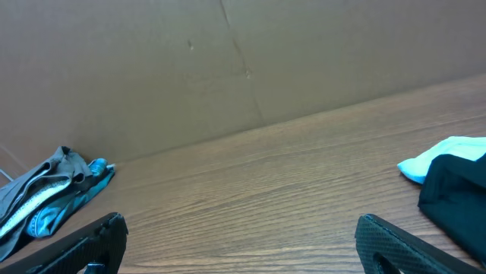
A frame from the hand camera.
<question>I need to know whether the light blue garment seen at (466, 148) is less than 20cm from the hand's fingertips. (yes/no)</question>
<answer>No</answer>
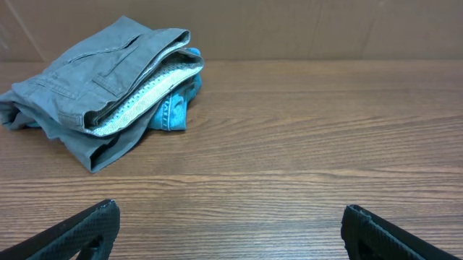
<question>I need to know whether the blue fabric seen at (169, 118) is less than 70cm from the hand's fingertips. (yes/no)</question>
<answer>Yes</answer>
